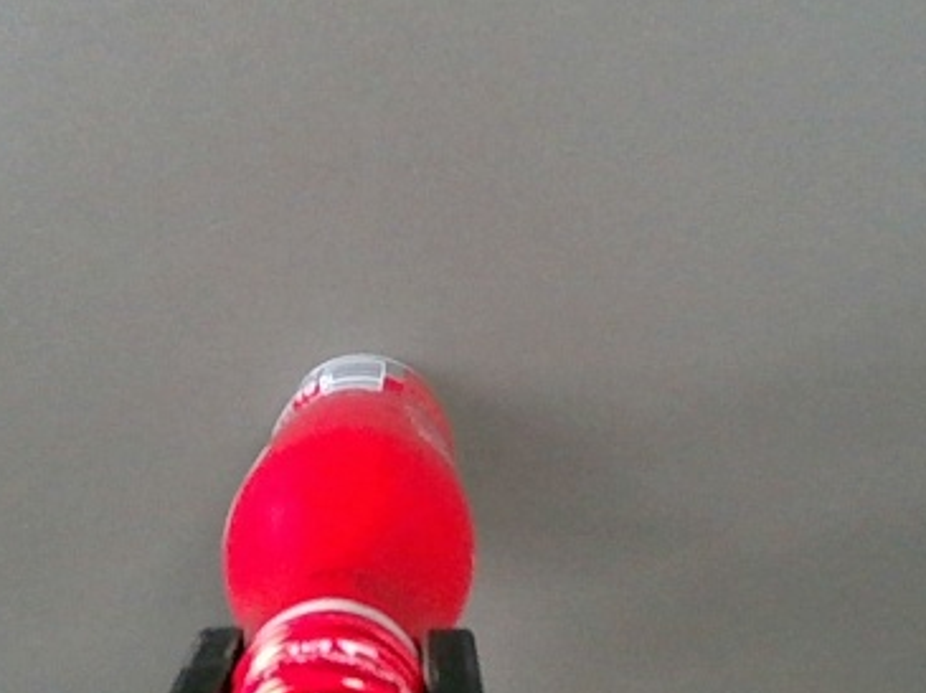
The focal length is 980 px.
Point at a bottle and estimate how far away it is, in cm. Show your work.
Pixel: (348, 524)
Endpoints: (232, 601), (465, 601)
Span in the image = 465 − 232 = 233 px
True span ≈ 4.2 cm
Depth = focal length × true span ÷ span in the image = 980 × 4.2 ÷ 233 = 17.7 cm
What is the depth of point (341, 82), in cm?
29.2
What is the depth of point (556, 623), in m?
0.32
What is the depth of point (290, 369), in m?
0.30
